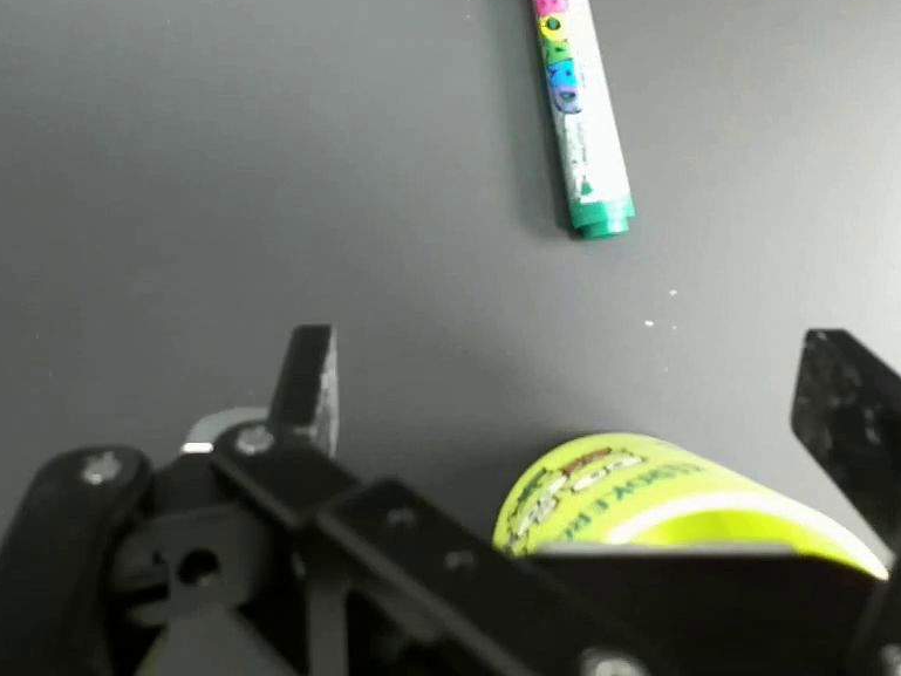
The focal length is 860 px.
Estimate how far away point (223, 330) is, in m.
0.28
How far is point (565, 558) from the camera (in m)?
0.10
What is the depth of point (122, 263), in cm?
28.5
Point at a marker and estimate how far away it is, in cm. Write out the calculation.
Pixel: (575, 90)
Endpoints: (541, 61), (600, 50)
Size in pixels = sqrt((600 - 541)^2 + (61 - 50)^2) = 60 px
Physical size ≈ 1.9 cm
Depth = focal length * physical size / size in pixels = 860 * 1.9 / 60 = 27.2 cm
